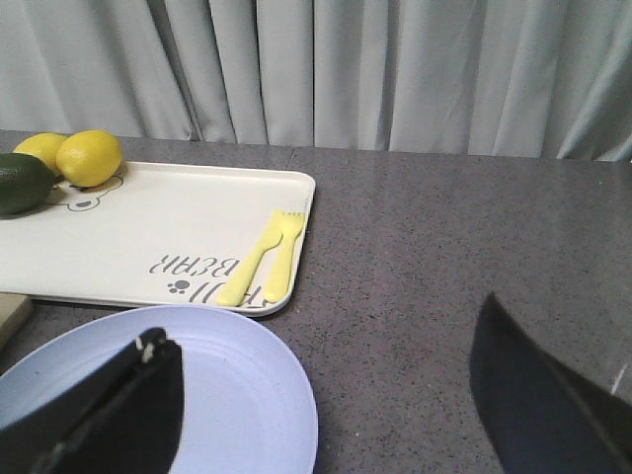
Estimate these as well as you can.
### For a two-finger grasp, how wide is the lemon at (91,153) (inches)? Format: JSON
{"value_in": 2.9}

